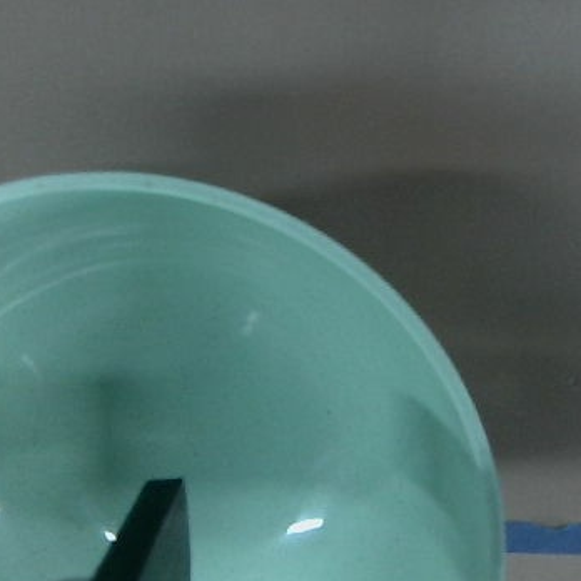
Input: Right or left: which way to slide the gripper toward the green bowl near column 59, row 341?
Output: left
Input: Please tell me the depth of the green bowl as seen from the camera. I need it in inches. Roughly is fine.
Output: 8 in
